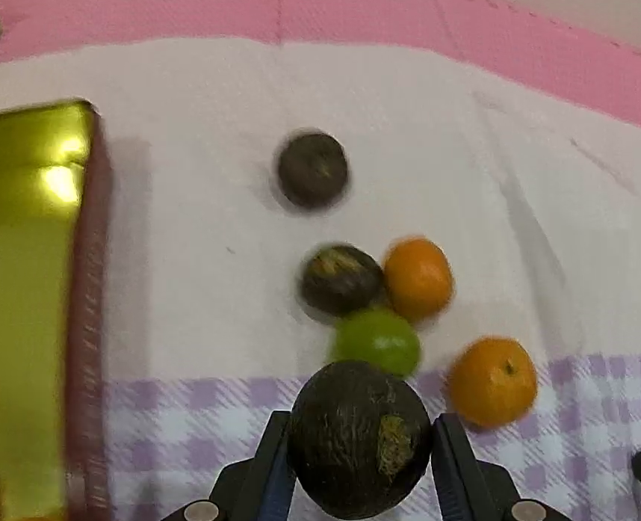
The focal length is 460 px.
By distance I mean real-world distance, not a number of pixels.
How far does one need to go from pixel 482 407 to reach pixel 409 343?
0.139ft

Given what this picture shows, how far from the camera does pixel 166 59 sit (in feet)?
0.943

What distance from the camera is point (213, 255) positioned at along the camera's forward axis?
0.217 m

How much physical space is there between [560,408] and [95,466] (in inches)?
8.43

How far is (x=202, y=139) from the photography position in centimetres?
25.3

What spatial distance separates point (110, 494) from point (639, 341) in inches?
11.52

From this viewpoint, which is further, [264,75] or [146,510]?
[264,75]

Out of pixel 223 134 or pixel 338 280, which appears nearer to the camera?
pixel 338 280

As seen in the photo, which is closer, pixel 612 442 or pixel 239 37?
pixel 612 442

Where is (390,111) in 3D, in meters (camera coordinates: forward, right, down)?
(0.287, 0.043, -0.098)

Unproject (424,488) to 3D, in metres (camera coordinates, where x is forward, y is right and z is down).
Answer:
(0.175, 0.043, 0.096)

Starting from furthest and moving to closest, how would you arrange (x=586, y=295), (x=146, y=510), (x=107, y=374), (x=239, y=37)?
(x=239, y=37)
(x=586, y=295)
(x=107, y=374)
(x=146, y=510)

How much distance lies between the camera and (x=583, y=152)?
0.999ft

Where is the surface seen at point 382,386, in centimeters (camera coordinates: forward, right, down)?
(10.8, 1.5, 3.0)

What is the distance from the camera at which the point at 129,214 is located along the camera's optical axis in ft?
0.728

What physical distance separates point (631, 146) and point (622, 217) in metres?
0.104

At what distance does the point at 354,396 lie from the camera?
10.4 centimetres

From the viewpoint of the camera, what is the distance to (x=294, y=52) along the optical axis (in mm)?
307

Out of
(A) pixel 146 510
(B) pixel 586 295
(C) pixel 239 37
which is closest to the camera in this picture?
(A) pixel 146 510

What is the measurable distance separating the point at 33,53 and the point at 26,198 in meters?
0.158

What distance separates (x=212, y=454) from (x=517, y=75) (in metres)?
0.361

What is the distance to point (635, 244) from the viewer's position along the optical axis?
0.270m

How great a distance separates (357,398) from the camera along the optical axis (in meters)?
0.104
